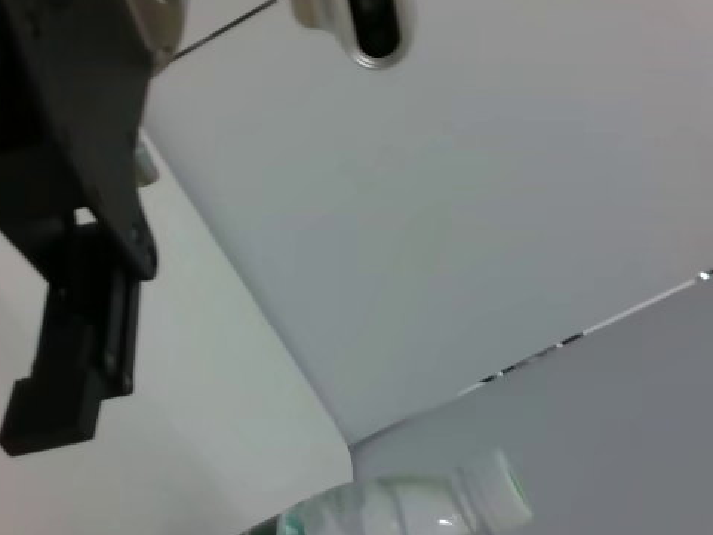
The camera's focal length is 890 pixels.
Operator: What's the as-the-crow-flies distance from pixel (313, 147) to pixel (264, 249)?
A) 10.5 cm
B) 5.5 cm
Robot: A)
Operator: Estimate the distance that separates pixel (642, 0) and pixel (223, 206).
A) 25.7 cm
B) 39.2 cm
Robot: B)
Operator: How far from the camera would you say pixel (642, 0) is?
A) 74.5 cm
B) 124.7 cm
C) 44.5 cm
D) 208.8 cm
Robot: A)
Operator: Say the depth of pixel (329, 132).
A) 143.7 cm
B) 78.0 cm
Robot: B)
